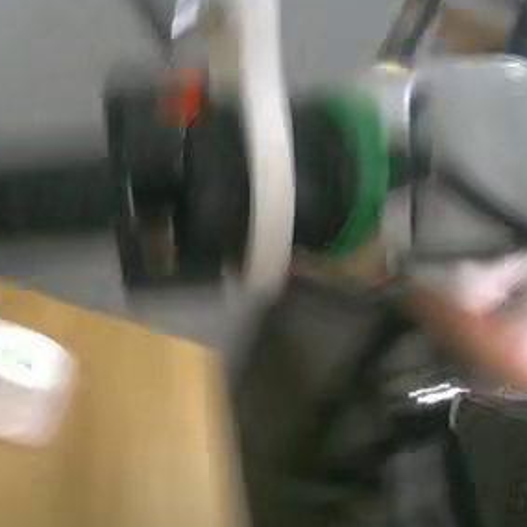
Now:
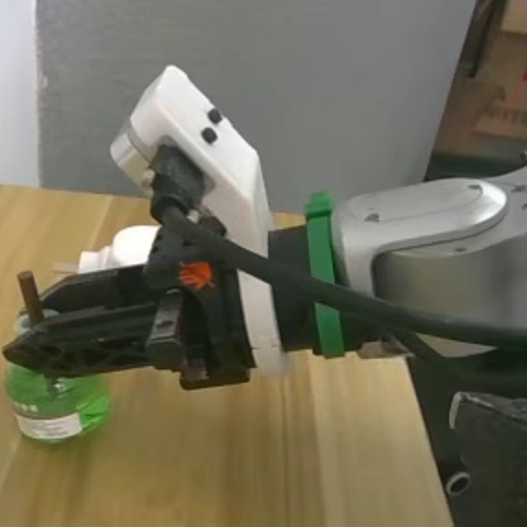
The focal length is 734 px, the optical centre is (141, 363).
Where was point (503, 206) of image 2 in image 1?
moved
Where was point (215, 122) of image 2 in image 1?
moved
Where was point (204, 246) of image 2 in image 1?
moved
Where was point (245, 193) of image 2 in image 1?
moved
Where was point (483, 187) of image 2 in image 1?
moved
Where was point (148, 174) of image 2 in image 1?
moved
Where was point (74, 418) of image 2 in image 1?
out of view
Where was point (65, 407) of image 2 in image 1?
out of view
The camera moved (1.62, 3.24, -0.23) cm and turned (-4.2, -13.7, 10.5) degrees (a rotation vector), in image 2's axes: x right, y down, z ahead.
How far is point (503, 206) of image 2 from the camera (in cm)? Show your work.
In image 1: it moved, so can't triangulate
Depth ≈ 23.3 cm
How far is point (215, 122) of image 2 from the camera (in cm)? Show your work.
In image 1: it moved, so can't triangulate
Depth ≈ 24.9 cm
